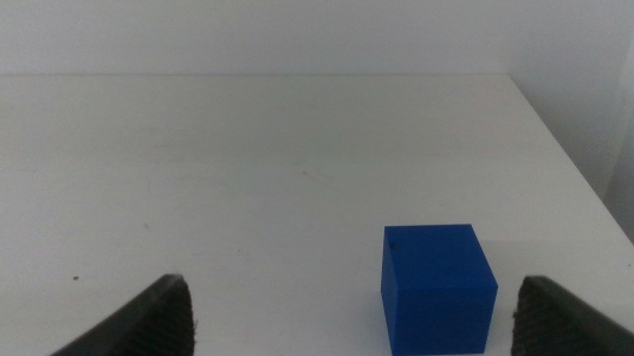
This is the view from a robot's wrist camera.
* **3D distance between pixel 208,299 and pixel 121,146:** 224 mm
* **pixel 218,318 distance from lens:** 312 mm
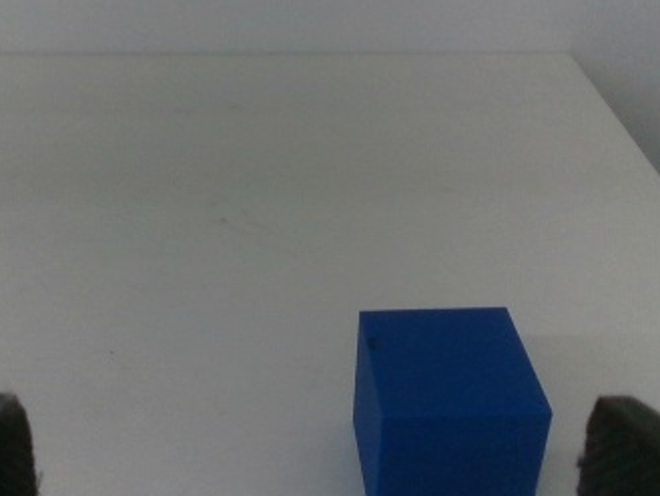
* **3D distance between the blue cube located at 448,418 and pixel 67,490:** 130 mm
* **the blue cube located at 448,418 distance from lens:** 262 mm
